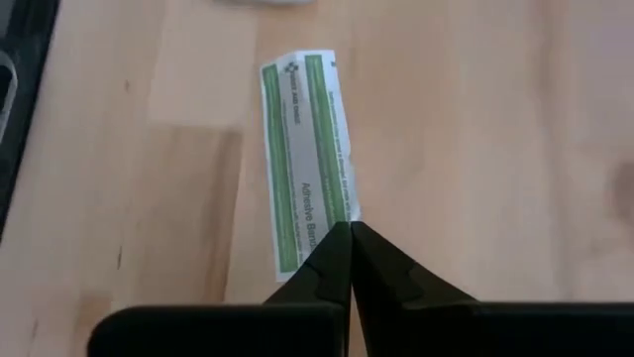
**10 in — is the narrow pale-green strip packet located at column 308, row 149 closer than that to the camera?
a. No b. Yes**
b. Yes

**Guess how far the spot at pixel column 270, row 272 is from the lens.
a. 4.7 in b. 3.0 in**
a. 4.7 in

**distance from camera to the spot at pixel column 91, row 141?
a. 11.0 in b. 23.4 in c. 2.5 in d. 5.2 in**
d. 5.2 in

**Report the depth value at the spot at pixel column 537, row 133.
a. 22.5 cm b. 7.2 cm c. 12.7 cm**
c. 12.7 cm

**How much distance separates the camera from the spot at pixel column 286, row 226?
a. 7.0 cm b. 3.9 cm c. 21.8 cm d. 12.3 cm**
d. 12.3 cm

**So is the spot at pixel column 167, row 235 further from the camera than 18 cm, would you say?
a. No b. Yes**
a. No

